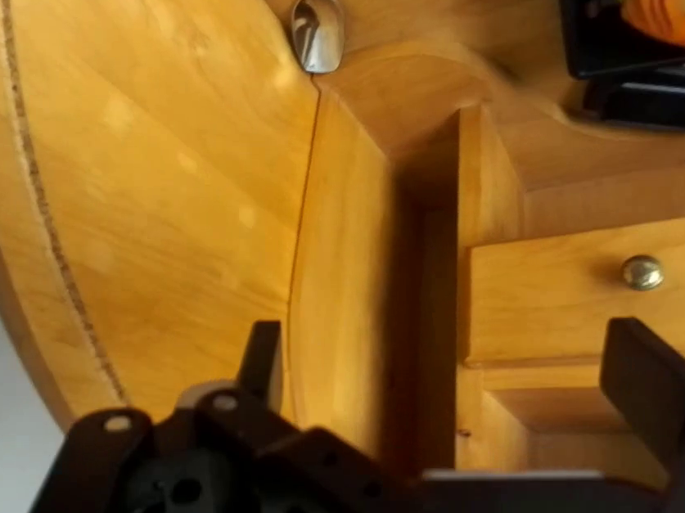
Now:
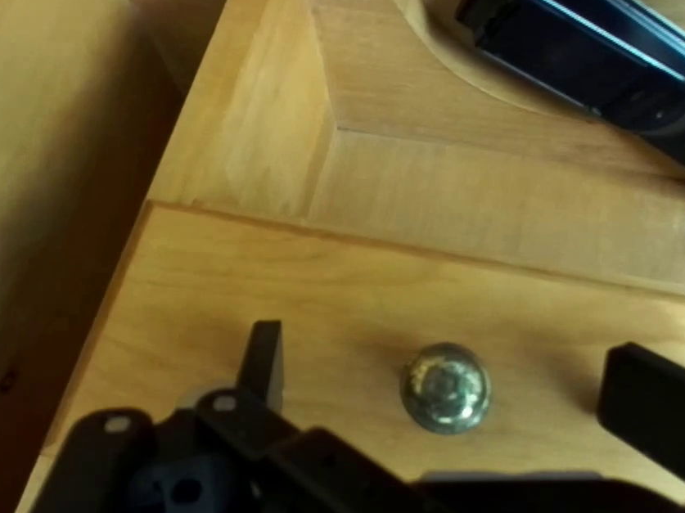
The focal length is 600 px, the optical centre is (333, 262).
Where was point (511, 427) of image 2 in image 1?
[680, 285]
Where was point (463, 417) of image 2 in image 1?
[653, 282]
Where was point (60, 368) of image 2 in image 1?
[409, 376]
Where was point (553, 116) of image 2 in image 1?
[667, 138]
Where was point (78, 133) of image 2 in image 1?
[386, 239]
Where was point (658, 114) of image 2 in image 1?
out of view
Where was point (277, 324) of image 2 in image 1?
on the gripper
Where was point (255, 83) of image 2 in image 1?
[487, 180]
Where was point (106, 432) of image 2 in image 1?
on the gripper
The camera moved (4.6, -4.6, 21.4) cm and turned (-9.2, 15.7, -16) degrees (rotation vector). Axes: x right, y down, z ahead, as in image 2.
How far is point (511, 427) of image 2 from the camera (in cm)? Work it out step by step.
Same point in image 1: (680, 285)
Lens distortion: small
Corrected for the turn = (680, 285) rotated by (9.2, -15.7, 16) degrees = (483, 255)
Disparity in y = 255 - 427 = -172 px
Pixels from centre = 255 - 262 = -7 px
Depth = (focal length * move down - pixels from centre * move ahead) / disparity = (600 * (-4.6) - (-7) * 21.4) / (-172) = (-2760 - (-149.8)) / (-172) = -2610.2 / (-172) = 15.2 cm
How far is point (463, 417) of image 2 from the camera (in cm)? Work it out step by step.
Same point in image 1: (653, 282)
Lens distortion: small
Corrected for the turn = (653, 282) rotated by (9.2, -15.7, 16) degrees = (463, 246)
Disparity in y = 246 - 417 = -171 px
Pixels from centre = 246 - 262 = -16 px
Depth = (focal length * move down - pixels from centre * move ahead) / disparity = (600 * (-4.6) - (-16) * 21.4) / (-171) = (-2760 - (-342.4)) / (-171) = -2417.6 / (-171) = 14.1 cm
